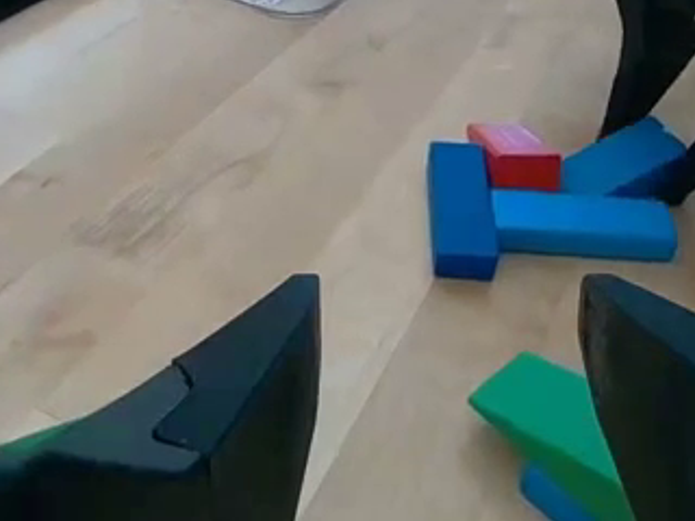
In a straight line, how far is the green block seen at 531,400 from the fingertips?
about 12.0 centimeters
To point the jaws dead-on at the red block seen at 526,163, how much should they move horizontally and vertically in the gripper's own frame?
right by 5.3 centimeters, down by 3.7 centimeters
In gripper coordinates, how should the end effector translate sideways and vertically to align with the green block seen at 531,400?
right by 3.6 centimeters, down by 7.7 centimeters
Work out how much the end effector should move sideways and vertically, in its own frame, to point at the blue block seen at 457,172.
right by 2.4 centimeters, down by 4.2 centimeters
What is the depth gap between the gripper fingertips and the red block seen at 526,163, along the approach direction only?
about 19.5 centimeters
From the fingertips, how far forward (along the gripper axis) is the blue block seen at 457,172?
about 19.7 centimeters
